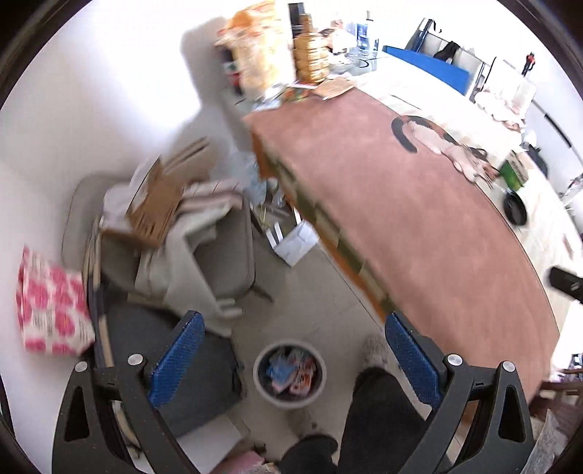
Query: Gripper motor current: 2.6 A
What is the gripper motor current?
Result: 2.6 A
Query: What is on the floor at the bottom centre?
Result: A small round trash bin
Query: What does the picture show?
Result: A wide-angle view from above of a room with a brown table, a dark chair with clothes and a box on it, a small bin on the floor, and blue-and-black gripper fingers at the bottom.
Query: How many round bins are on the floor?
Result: There is one round bin.
Query: Identify whichever of the surface at x=459, y=260 and the round grey trash bin near x=290, y=376 lies farther from the camera.
Result: The round grey trash bin near x=290, y=376 lies farther out.
